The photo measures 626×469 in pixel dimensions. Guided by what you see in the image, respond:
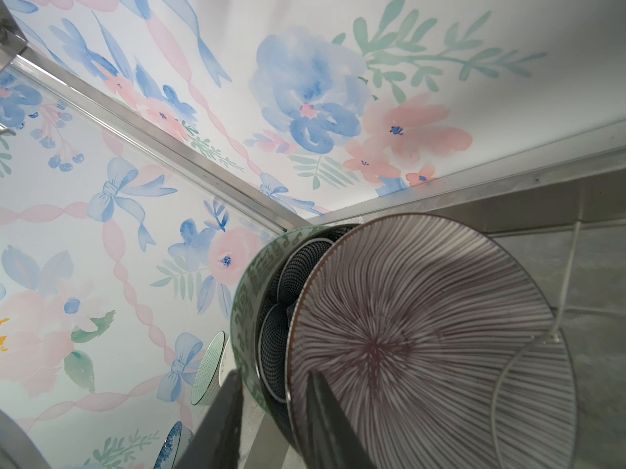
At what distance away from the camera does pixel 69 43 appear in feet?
1.230

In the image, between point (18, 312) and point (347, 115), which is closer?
point (347, 115)

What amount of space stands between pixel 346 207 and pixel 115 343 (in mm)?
547

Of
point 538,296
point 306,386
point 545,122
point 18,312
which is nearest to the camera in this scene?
point 306,386

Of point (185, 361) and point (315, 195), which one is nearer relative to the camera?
point (315, 195)

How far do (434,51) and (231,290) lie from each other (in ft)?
1.931

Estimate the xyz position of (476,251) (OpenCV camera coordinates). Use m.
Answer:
(0.070, 0.007, 0.128)

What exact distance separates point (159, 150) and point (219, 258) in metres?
0.473

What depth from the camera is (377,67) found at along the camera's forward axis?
23.3 cm

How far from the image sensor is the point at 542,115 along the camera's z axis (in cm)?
21.9

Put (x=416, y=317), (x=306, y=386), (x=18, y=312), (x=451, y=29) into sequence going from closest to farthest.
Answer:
(x=306, y=386) → (x=416, y=317) → (x=451, y=29) → (x=18, y=312)

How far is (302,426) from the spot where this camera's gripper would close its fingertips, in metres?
0.030

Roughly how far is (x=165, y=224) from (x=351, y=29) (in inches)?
21.44

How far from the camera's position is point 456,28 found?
0.191m

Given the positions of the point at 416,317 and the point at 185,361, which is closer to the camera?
the point at 416,317

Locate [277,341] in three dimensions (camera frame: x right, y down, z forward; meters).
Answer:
(-0.018, 0.048, 0.126)

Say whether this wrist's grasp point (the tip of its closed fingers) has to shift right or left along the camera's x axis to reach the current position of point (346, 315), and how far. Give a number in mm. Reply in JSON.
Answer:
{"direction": "right", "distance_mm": 31}

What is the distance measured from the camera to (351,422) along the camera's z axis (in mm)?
127

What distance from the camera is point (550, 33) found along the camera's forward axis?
178 mm

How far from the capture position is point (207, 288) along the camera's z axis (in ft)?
2.020

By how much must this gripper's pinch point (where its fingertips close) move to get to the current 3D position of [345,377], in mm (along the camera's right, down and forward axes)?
(31, 16, 42)

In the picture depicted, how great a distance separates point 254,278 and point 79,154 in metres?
0.614

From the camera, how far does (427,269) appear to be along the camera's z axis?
5.47 inches

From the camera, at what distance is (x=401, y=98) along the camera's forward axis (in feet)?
0.821

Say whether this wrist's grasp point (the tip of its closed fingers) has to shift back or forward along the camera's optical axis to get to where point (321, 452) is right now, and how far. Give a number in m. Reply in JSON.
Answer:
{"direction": "back", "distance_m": 0.032}

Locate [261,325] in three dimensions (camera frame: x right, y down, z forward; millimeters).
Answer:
(-26, 42, 125)

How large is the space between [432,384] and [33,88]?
2.670ft
